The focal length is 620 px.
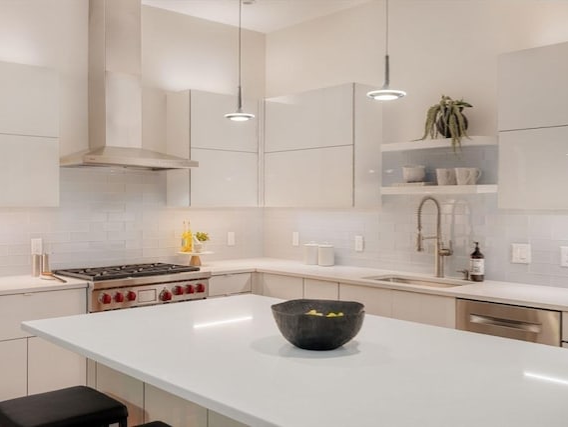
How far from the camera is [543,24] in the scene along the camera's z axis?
3955mm

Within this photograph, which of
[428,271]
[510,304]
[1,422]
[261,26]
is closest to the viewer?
[1,422]

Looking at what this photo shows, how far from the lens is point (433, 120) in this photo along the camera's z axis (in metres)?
4.27

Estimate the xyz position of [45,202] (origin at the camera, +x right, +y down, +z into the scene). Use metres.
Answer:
(-1.59, -0.07, 4.11)

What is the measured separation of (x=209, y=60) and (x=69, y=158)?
5.80 feet

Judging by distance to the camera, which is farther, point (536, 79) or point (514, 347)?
point (536, 79)

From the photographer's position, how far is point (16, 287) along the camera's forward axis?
3.75 m

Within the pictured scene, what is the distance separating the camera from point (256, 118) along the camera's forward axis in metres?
5.36

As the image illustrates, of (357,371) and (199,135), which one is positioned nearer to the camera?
(357,371)

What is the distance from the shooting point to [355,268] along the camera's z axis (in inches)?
197

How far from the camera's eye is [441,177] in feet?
13.7

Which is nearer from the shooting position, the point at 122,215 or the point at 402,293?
the point at 402,293

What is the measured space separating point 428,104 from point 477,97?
398 millimetres

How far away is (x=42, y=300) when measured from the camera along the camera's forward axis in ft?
12.5

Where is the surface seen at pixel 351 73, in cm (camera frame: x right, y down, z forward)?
(56, -116, 517)

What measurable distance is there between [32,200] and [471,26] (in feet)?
10.6

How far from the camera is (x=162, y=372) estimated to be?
185 cm

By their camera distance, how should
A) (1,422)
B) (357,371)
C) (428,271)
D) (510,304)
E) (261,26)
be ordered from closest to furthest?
1. (357,371)
2. (1,422)
3. (510,304)
4. (428,271)
5. (261,26)

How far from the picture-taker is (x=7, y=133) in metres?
3.93

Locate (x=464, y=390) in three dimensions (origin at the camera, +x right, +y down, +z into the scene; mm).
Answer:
(493, 482, 1705)

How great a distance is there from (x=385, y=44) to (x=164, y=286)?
2.52 meters

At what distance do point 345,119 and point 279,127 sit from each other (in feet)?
2.46

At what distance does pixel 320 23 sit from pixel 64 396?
3.94m
